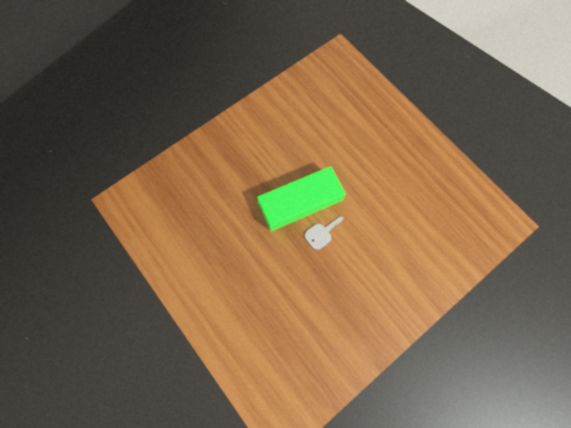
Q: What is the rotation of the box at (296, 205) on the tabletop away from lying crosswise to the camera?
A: 24 degrees.
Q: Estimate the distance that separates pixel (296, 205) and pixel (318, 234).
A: 4.7 cm.
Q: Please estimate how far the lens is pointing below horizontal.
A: 73 degrees.
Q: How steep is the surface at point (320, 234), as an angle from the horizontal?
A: 0 degrees.
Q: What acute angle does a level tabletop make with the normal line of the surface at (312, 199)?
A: 90 degrees.
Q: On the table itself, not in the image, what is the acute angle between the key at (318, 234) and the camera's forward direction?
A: 50 degrees.
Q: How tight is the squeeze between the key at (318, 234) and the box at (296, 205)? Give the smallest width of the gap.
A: 1.6 cm.
